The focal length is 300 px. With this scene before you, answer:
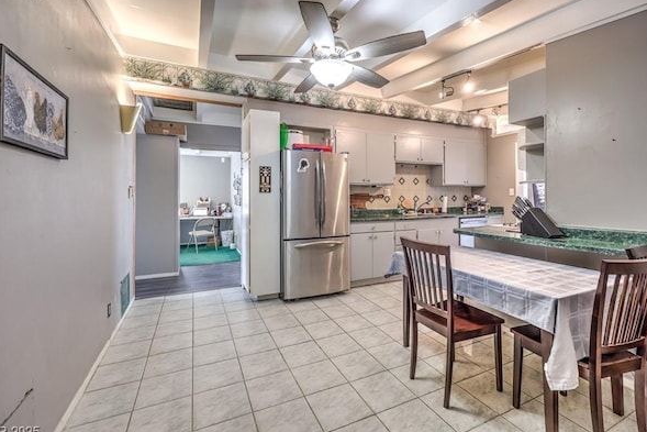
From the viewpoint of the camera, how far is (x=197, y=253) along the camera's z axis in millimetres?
6945

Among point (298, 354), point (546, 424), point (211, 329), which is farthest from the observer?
point (211, 329)

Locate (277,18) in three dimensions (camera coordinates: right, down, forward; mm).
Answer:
(-431, -1864, 2846)

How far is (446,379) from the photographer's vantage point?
1818 millimetres

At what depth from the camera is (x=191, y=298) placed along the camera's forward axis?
3.86 m

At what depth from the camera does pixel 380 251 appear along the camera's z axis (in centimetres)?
432

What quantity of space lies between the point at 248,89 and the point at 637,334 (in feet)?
13.1

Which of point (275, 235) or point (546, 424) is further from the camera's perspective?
point (275, 235)

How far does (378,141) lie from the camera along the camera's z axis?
4.64 metres

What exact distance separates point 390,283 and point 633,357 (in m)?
2.98

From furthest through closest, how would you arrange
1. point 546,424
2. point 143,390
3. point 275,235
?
point 275,235
point 143,390
point 546,424

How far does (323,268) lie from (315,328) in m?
0.93

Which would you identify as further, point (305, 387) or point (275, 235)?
point (275, 235)

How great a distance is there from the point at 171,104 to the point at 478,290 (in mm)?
5484

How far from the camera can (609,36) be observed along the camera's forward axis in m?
2.15

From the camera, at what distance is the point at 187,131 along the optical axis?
5572 mm

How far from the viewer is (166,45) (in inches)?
133

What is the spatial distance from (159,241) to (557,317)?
5.02 m

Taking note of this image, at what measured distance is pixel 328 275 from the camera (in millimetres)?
3817

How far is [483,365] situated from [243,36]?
148 inches

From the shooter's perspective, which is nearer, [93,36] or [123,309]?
[93,36]

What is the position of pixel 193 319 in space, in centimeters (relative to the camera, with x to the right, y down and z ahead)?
(-134, 107, 322)

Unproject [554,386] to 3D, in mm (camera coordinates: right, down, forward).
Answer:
(1029, 757, 1352)
